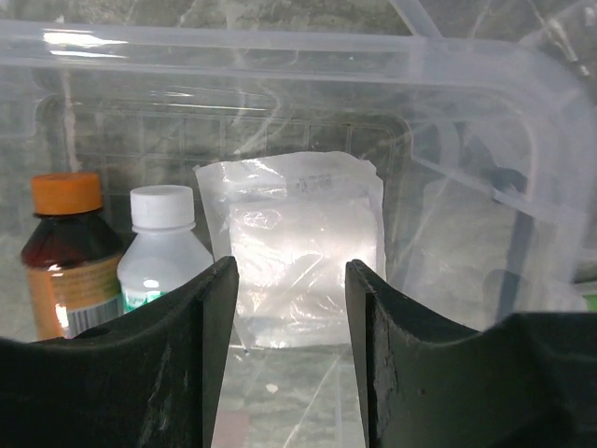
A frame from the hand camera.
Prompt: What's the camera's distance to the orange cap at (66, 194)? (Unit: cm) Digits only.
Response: 16.9

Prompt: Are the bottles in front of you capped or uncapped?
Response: capped

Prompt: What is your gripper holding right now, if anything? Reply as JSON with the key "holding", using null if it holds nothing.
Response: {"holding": null}

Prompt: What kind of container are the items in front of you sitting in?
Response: a clear plastic bin

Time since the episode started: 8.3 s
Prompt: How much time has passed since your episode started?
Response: 8.3 s

